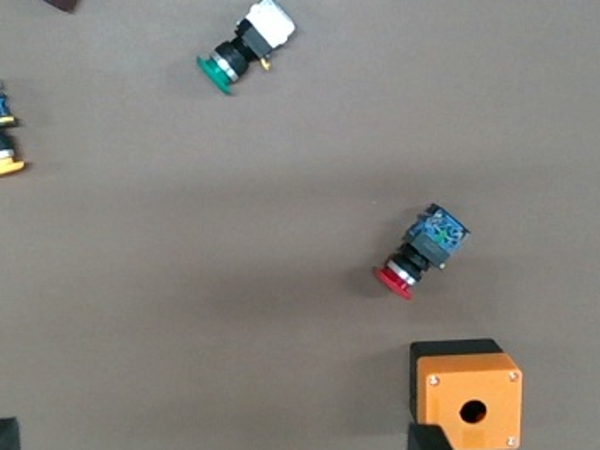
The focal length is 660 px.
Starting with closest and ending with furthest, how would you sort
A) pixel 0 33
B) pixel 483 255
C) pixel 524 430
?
pixel 0 33 < pixel 483 255 < pixel 524 430

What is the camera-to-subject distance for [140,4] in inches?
20.28

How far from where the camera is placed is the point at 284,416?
607 millimetres

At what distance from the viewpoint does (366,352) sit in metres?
0.595

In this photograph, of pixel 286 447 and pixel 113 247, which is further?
pixel 286 447

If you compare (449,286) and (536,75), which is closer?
(536,75)

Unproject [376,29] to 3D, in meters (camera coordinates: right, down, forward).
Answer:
(0.061, -0.158, 0.529)

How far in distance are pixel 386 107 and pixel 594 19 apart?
0.180 metres

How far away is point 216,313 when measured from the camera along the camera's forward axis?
581 millimetres

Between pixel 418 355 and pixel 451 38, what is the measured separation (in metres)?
0.269

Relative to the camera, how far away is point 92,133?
1.766ft

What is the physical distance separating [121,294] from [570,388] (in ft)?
1.348

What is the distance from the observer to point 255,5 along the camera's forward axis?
1.633 feet

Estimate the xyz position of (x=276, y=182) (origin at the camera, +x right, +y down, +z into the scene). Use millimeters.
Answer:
(-21, -36, 555)

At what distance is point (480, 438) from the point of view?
1.812 feet

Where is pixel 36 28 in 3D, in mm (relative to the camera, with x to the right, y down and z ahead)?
(-214, -160, 515)

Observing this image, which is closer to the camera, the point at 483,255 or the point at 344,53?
the point at 344,53

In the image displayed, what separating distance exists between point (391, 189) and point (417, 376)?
15.9 cm

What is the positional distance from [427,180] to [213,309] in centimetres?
21.6

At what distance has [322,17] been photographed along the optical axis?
1.721 feet

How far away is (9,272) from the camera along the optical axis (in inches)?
22.16

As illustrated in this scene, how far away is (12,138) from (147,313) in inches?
7.43

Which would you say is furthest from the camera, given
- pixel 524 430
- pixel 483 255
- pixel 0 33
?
pixel 524 430
